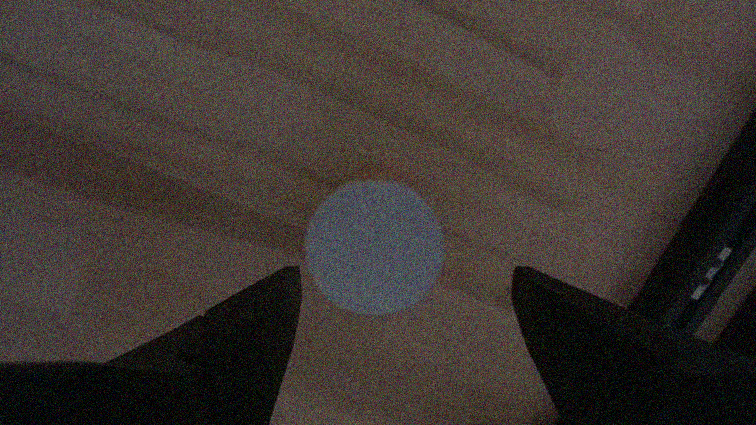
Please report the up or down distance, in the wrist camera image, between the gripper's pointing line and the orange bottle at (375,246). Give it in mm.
3 up

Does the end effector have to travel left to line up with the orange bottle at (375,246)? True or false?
True

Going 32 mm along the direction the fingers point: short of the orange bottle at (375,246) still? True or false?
False

